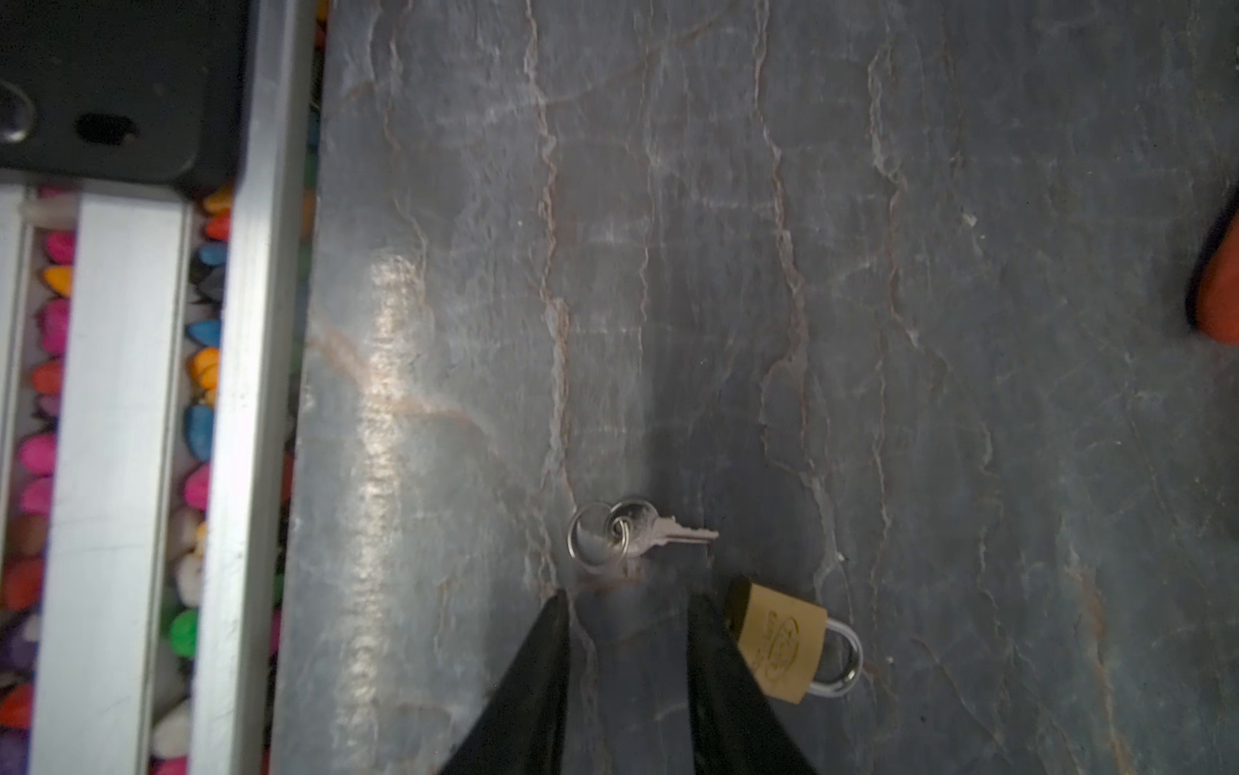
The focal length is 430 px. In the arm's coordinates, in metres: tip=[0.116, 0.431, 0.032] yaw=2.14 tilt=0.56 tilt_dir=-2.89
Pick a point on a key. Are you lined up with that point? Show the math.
Key: pixel (660, 535)
Going straight down, the gripper lands at: (604, 579)
Error right in the picture: about 0.016 m
Error up in the picture: about 0.010 m
Picture right, in the arm's axes = (cos(yaw), sin(yaw)) = (cos(2.14), sin(2.14)) = (-0.539, 0.842)
Picture up, in the arm's axes = (-sin(yaw), cos(yaw)) = (-0.842, -0.539)
Move = error right * picture right + error up * picture up = 0.016 * (-0.539, 0.842) + 0.010 * (-0.842, -0.539) = (-0.017, 0.008) m
Target = tip + move = (0.116, 0.431) + (-0.017, 0.008) = (0.099, 0.439) m
Length of the move = sqrt((-0.017)^2 + 0.008^2) = 0.019 m
Lined up (within 0.02 m)? 0.019 < 0.02, so yes
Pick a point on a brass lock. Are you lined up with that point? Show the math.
Brass lock: pixel (781, 638)
Going straight down, the gripper lands at: (604, 579)
Error right in the picture: about 0.045 m
Error up in the picture: about -0.013 m
Picture right, in the arm's axes = (cos(yaw), sin(yaw)) = (cos(2.14), sin(2.14)) = (-0.539, 0.842)
Picture up, in the arm's axes = (-sin(yaw), cos(yaw)) = (-0.842, -0.539)
Move = error right * picture right + error up * picture up = 0.045 * (-0.539, 0.842) + (-0.013) * (-0.842, -0.539) = (-0.013, 0.045) m
Target = tip + move = (0.116, 0.431) + (-0.013, 0.045) = (0.103, 0.476) m
Length of the move = sqrt((-0.013)^2 + 0.045^2) = 0.047 m
Lined up (within 0.02 m)? 0.047 >= 0.02, so no
